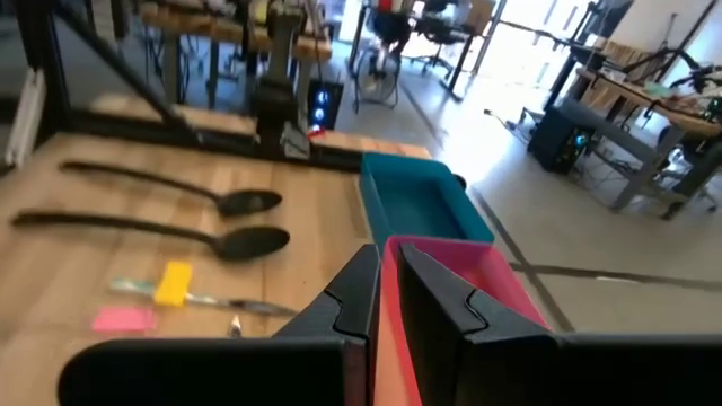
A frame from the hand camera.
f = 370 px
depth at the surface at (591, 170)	345.0cm
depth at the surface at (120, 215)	51.6cm
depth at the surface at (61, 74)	59.2cm
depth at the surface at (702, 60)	334.2cm
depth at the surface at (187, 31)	145.7cm
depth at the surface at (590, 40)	351.3cm
